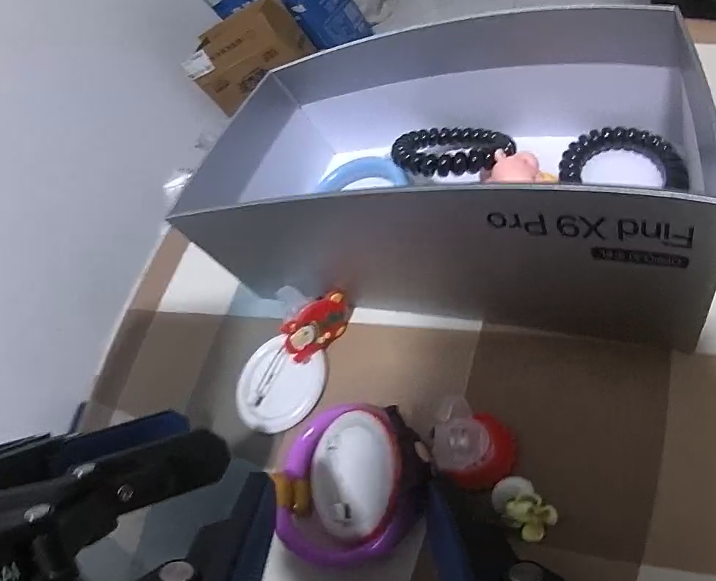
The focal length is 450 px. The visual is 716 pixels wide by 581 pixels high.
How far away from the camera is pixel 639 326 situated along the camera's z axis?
110mm

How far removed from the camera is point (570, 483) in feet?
0.35

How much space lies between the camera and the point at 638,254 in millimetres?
88

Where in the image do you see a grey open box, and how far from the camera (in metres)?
[488, 270], 0.120 metres

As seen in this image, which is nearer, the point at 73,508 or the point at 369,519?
the point at 73,508

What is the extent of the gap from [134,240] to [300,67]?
950mm

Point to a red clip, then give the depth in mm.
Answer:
(316,321), 167 mm

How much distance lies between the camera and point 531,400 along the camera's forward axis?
0.13 meters

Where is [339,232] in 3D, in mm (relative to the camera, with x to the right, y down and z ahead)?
(-5, -17, 132)

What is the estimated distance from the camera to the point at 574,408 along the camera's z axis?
4.63 inches

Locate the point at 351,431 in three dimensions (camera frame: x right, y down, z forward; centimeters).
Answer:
(-0.2, 4.3, 13.4)

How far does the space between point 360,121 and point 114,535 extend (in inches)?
9.44

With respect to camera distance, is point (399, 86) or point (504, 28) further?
point (399, 86)

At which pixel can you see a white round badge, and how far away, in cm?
(279,389), 17.2 cm

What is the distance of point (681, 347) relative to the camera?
0.354 ft

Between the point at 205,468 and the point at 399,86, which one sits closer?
the point at 205,468

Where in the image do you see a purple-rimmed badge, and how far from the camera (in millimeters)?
(352, 486), 124 millimeters

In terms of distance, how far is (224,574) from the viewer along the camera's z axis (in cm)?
7.0

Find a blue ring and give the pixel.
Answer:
(363, 170)

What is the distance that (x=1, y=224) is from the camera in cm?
72.4

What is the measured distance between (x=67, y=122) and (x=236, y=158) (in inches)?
36.85
